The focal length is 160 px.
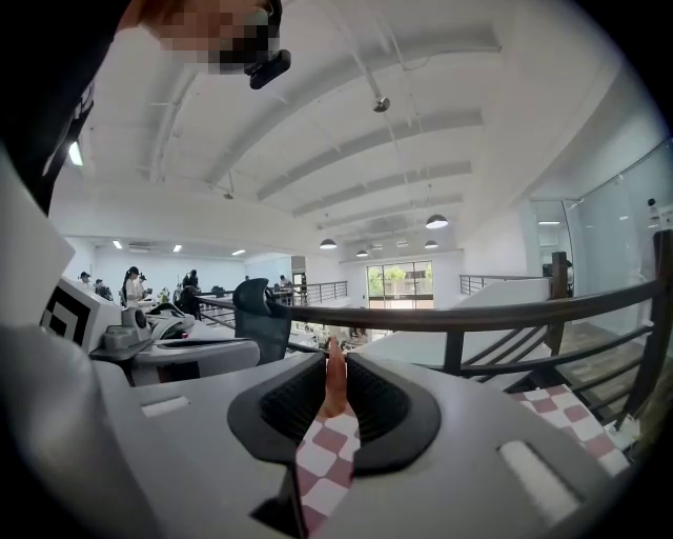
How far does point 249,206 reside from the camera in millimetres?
4007

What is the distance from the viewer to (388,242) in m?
5.564

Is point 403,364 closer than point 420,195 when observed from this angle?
Yes

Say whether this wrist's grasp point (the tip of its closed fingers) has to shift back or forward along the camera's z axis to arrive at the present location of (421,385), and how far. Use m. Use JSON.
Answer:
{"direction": "back", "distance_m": 0.048}

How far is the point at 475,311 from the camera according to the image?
1.366 feet

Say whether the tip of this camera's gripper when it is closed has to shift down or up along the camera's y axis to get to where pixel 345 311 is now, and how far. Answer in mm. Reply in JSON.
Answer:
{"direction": "down", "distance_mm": 107}

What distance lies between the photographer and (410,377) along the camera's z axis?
0.066 m

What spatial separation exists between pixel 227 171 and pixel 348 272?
15.684 ft

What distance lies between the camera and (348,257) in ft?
19.533

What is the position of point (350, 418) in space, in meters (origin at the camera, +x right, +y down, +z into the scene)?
(0.042, 0.431, 0.374)

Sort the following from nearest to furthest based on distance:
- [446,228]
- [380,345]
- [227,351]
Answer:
1. [227,351]
2. [380,345]
3. [446,228]

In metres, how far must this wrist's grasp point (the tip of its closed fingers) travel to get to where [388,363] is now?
0.044

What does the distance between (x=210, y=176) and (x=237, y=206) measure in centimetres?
112.8

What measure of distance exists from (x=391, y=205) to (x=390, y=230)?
946 millimetres

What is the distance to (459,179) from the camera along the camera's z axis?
3.058m

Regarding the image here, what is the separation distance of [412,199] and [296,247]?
394.2 centimetres

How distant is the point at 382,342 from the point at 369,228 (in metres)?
4.401

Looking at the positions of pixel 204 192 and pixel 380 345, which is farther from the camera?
pixel 204 192

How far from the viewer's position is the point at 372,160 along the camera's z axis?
9.838 ft

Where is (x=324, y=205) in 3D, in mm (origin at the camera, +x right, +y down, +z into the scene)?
(-366, -2009, 4533)

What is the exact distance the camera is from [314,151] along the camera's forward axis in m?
2.737

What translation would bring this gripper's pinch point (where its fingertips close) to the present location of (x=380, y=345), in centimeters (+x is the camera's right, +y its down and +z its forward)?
(59.8, 93.6, 191.0)

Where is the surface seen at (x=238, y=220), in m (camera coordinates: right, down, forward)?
(-2.681, -1.431, 3.821)

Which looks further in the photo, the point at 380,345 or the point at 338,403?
the point at 380,345

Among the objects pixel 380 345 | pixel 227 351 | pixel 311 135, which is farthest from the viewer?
pixel 311 135

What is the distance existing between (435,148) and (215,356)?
408.0 centimetres

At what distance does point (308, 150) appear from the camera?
8.806 ft
